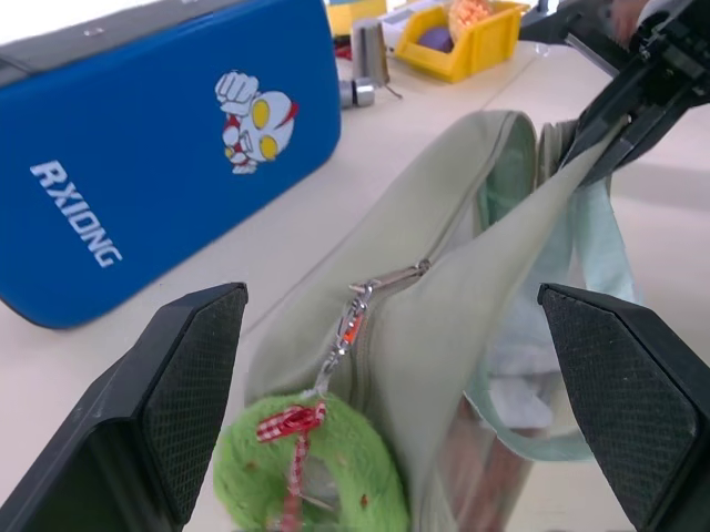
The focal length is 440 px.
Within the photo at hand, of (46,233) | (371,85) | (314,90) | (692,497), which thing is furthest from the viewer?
(371,85)

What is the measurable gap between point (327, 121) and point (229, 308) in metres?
0.419

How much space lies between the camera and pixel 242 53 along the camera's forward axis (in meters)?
0.363

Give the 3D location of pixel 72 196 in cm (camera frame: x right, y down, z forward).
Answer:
(-20.1, -5.2, 30.9)

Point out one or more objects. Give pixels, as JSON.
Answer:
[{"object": "keychain", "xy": [312, 471]}]

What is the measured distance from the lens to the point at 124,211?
13.46 inches

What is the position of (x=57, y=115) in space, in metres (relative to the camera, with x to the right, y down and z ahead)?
(-0.194, -0.101, 0.282)

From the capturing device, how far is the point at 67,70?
283 mm

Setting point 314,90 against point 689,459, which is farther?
point 314,90

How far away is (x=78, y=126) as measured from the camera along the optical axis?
0.963 ft

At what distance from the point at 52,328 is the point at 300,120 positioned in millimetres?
289

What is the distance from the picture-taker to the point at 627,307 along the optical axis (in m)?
0.078

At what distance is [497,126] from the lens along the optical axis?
21.8 centimetres

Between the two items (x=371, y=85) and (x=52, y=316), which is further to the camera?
(x=371, y=85)

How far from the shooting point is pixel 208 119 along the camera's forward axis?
361 mm

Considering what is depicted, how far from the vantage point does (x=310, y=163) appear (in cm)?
48.0

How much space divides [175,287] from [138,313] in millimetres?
37

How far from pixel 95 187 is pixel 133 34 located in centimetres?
11.5
